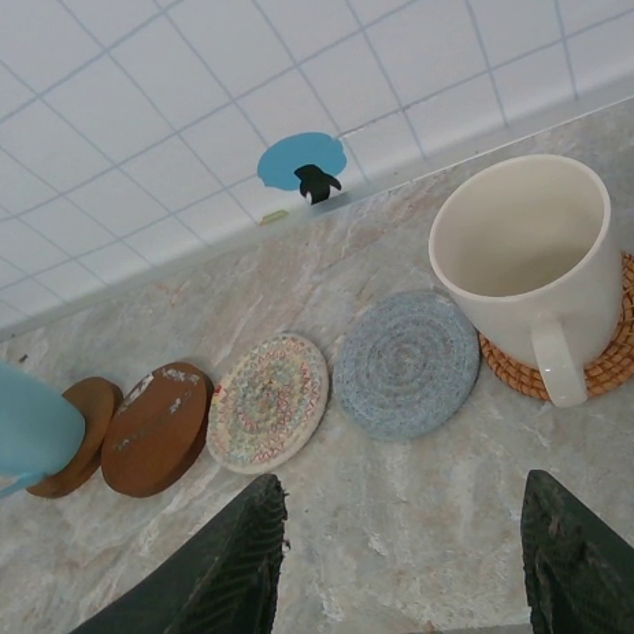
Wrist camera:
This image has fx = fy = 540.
If you pan a magnifier downward starting at the photo's top edge, which of the blue cup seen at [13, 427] or the cream mug does it pass over first?
Answer:
the cream mug
Suppose a robot drags the cream mug a little to the right. Relative to the image, is that away from the centre or toward the centre?
Answer:
away from the centre
If the wrist camera were aimed at the blue cup, which way should it pan to aim at the cream mug, right or left?
Answer:
right
Suppose the blue cup gets bumped rightward in the photo. Does that move it toward the centre?
Answer:
yes
